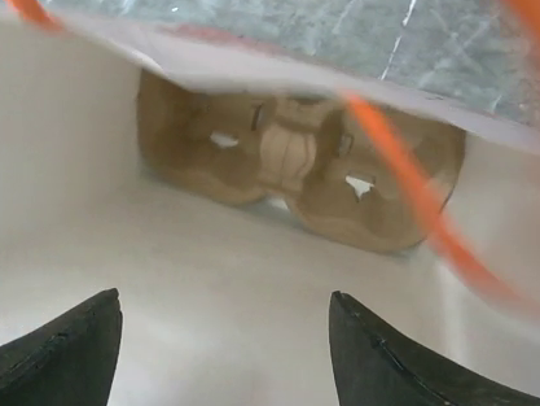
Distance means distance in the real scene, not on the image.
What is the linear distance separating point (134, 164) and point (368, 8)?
192 mm

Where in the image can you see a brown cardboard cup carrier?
(302,161)

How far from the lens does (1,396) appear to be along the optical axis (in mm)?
74

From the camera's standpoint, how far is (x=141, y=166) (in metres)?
0.367

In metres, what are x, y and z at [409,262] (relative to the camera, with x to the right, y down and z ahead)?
(0.103, 0.045, 0.381)

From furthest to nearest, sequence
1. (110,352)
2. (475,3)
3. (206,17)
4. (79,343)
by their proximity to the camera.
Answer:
(206,17) > (475,3) > (110,352) > (79,343)

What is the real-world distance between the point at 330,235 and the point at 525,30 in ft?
0.596

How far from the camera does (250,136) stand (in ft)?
1.249

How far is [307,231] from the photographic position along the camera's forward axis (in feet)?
1.241

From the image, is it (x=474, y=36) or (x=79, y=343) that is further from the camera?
(x=474, y=36)

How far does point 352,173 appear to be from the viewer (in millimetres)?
380

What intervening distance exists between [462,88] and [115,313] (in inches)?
11.75

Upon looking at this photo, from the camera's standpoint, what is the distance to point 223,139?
38.7 cm

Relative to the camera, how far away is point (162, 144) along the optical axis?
37.2 cm

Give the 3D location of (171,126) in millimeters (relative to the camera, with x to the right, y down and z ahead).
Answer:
(-73, -56, 376)

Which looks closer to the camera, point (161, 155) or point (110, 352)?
point (110, 352)

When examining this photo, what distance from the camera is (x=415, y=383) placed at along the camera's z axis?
8.2cm

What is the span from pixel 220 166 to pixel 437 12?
178mm
